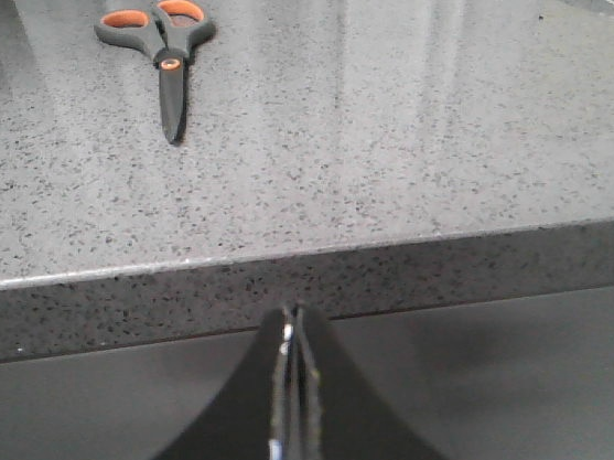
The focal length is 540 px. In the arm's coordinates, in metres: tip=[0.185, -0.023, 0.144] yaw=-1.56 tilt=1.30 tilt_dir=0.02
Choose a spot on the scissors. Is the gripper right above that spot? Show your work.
Scissors: pixel (164, 35)
Where the gripper would land: (310, 449)
Offset right in the image ≈ -0.087 m
Offset up in the image ≈ 0.296 m
Image right, in the arm's axes = (cos(yaw), sin(yaw)) = (cos(-1.56), sin(-1.56)) = (0.011, -1.000)
Image up, in the arm's axes = (-sin(yaw), cos(yaw)) = (1.000, 0.011)
Move = offset right × image right + offset up × image up = -0.087 × (0.011, -1.000) + 0.296 × (1.000, 0.011) = (0.295, 0.090) m
Goal = tip + move = (0.185, -0.023) + (0.295, 0.090) = (0.480, 0.067) m
Distance to move = √(0.295² + 0.090²) = 0.308 m
Lined up (within 0.02 m)? 0.308 ≥ 0.02, so no
